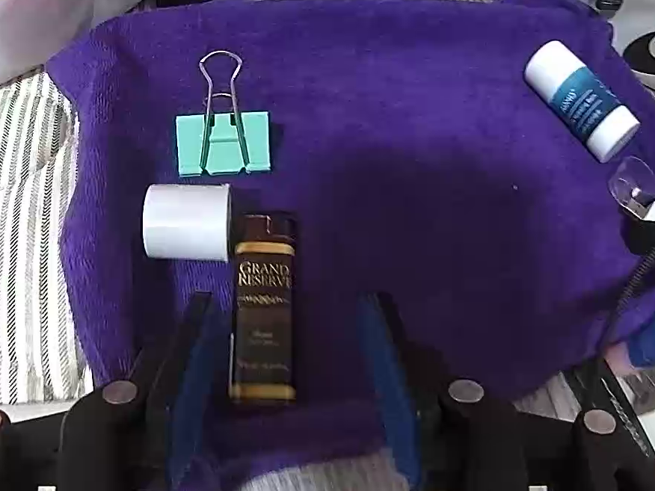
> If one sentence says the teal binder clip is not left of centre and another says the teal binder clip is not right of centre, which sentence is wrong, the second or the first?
the first
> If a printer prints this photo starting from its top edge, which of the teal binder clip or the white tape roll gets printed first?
the teal binder clip
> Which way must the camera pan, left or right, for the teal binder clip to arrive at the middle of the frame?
left
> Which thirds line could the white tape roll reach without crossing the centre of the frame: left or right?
left
